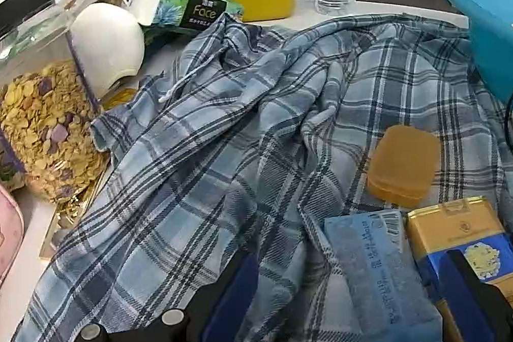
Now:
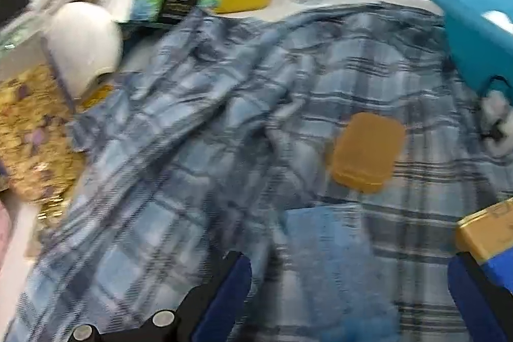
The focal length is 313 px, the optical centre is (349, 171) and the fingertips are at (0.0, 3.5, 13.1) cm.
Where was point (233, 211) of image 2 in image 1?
[266, 216]
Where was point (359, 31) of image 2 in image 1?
[387, 40]
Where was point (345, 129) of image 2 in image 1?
[378, 139]
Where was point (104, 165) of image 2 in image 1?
[127, 166]
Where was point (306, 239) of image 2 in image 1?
[350, 246]
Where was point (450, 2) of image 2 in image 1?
[478, 12]
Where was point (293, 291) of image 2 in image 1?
[338, 299]
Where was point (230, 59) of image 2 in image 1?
[257, 65]
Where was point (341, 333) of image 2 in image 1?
[389, 341]
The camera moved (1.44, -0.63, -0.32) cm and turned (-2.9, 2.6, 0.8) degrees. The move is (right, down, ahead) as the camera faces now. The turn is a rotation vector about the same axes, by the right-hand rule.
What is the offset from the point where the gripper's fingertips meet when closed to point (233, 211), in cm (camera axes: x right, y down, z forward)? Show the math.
In image 1: (266, 216)
Lens distortion: too large to triangulate
Depth ≈ 18.0 cm
Right of the camera ≈ -7.1 cm
Down from the camera ≈ 2.5 cm
From the fingertips = (right, down, depth) - fingertips = (-7.1, 2.5, 18.0) - (0.0, 3.5, 13.1) = (-7.1, -1.0, 4.9) cm
Is that point where the fingertips would close? no
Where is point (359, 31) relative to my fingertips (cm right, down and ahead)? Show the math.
In image 1: (387, 40)
Lens distortion: too large to triangulate
Depth ≈ 31.0 cm
Right of the camera ≈ 1.1 cm
Down from the camera ≈ -14.9 cm
From the fingertips = (right, down, depth) - fingertips = (1.1, -14.9, 31.0) - (0.0, 3.5, 13.1) = (1.1, -18.4, 17.9) cm
Is that point where the fingertips would close? no
